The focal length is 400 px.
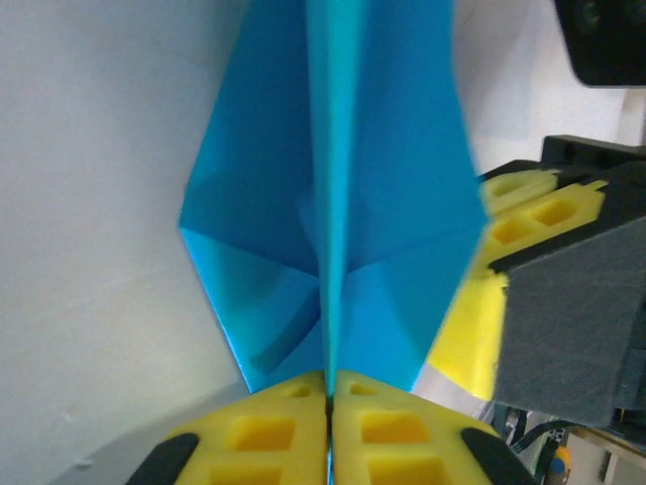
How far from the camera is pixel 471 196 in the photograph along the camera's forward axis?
0.082 metres

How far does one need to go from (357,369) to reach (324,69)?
0.233 feet

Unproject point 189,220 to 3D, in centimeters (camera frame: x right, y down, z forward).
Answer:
(-2.5, -0.4, 7.3)

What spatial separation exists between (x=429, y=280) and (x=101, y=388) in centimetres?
6.8

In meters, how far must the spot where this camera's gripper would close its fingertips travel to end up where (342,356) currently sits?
0.009

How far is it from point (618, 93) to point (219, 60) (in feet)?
1.609

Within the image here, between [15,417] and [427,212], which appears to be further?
[427,212]

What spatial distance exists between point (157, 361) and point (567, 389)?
94 millimetres

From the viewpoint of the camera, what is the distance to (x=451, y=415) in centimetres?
6.9

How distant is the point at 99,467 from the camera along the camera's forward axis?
7.2 centimetres

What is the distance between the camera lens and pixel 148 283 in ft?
0.232

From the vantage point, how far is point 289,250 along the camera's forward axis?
0.281 ft

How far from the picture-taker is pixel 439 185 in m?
0.082

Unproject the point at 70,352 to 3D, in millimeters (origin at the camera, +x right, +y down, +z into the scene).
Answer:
(-41, 18, 63)

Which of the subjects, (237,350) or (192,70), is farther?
(237,350)

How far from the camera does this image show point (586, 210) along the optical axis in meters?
0.090

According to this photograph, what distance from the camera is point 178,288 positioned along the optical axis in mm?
76

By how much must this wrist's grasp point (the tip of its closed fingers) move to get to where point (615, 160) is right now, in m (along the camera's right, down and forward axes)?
(0.087, -0.060, 0.025)

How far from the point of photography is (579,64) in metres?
0.120

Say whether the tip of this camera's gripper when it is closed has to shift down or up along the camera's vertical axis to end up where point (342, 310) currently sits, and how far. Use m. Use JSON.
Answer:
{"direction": "up", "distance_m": 0.018}

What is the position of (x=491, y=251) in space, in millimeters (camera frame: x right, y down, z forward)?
(39, 2, 93)

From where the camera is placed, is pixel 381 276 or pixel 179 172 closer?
pixel 179 172

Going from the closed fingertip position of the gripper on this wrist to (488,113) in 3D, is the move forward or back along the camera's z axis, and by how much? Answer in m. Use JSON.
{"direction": "forward", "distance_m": 0.073}

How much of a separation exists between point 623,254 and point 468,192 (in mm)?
35

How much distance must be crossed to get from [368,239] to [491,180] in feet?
0.184
